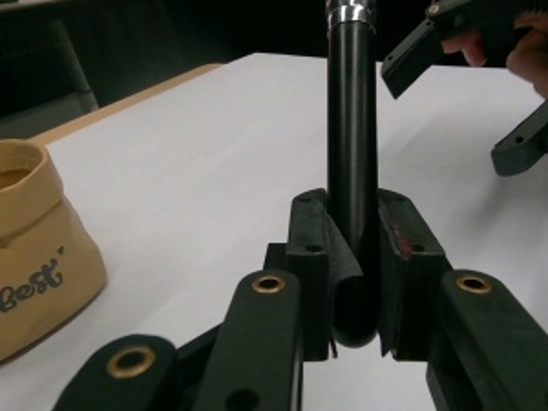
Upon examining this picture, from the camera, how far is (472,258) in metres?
0.20

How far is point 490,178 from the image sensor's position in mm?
264

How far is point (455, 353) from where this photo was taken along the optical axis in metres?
0.06

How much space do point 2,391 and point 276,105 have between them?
329mm

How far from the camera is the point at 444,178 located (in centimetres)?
26.9

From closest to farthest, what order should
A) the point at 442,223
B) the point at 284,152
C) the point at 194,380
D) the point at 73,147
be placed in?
the point at 194,380 < the point at 442,223 < the point at 284,152 < the point at 73,147

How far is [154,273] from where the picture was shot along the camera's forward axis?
0.23 meters

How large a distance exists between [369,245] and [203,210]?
0.667 feet

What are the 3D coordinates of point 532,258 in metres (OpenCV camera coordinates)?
(0.138, 0.028, 0.199)

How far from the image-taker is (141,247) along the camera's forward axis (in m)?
0.25

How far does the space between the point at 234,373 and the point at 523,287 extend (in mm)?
186

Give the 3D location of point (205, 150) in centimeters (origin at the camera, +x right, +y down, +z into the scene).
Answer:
(-5.9, -4.8, 35.6)

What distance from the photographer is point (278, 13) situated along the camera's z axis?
1.04m

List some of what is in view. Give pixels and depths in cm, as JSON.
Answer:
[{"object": "brush handle", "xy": [353, 150], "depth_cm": 8.4}]

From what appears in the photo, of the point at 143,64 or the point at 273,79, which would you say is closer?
the point at 273,79

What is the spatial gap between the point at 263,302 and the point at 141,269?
185mm

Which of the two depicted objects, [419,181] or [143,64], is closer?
[419,181]

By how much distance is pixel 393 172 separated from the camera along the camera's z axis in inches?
11.21
